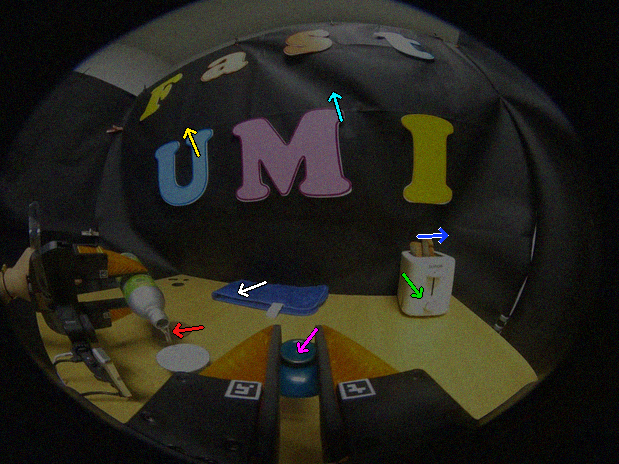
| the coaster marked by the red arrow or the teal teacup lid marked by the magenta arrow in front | teal teacup lid |
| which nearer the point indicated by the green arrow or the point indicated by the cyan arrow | point indicated by the green arrow |
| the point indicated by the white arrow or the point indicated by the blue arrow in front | point indicated by the blue arrow |
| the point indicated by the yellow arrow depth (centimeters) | 71.1 |
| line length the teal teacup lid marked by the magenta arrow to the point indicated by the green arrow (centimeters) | 40.6 |
